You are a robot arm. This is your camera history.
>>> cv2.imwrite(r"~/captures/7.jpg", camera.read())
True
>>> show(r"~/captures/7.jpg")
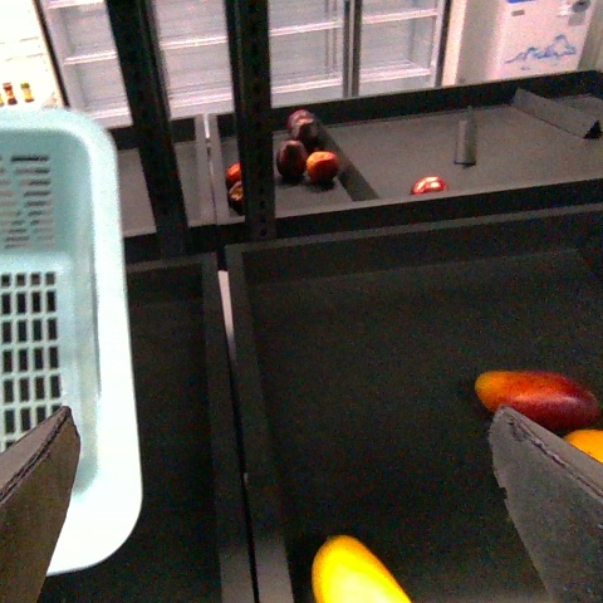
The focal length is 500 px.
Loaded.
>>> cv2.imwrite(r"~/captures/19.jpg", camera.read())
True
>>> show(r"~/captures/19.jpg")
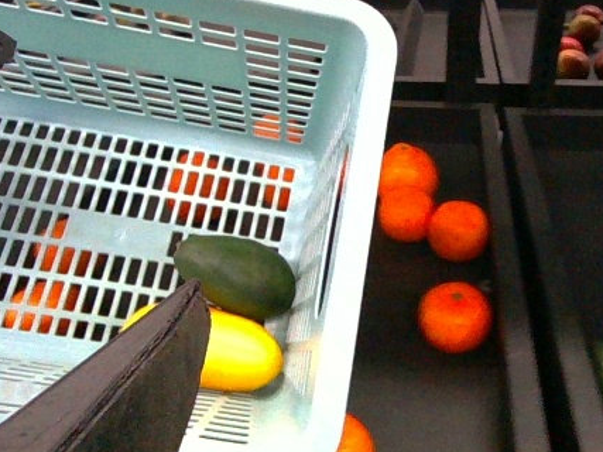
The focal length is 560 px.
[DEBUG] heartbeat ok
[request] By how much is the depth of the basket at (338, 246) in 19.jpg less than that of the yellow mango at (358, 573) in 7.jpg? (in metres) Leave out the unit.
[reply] 0.092
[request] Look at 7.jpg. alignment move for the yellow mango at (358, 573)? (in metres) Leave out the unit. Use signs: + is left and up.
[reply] [-0.094, -0.321]
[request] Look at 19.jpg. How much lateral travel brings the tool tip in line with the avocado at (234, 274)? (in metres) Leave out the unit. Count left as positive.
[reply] 0.117
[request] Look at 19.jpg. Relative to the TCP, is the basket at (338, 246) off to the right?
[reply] No.
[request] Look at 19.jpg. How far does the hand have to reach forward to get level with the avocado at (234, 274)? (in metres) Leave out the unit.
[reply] 0.245
